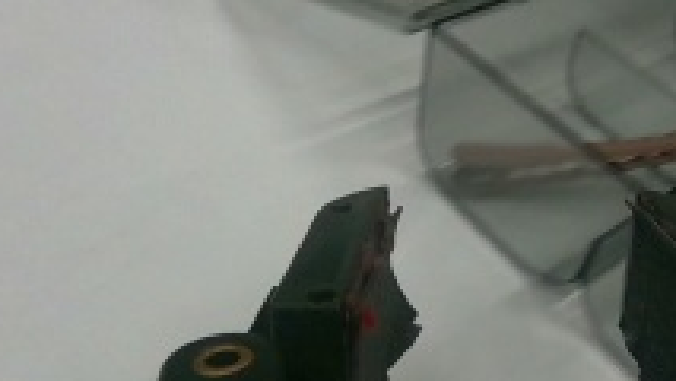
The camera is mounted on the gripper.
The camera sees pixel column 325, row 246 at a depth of 0.09 metres.
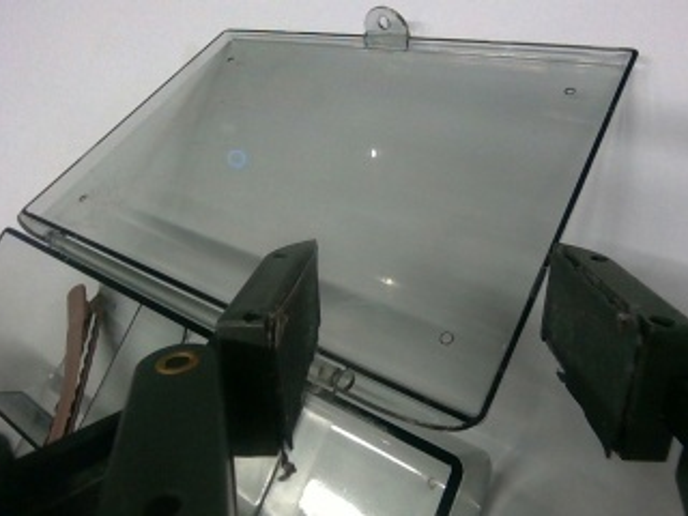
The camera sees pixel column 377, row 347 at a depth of 0.15 metres.
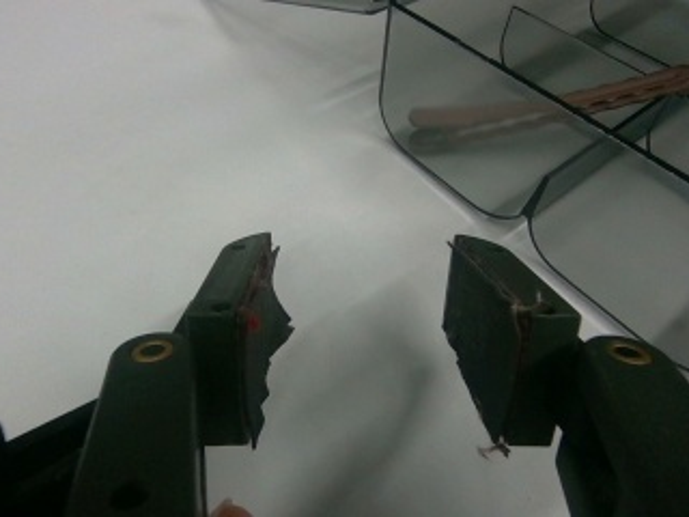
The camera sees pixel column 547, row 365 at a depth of 0.07 metres.
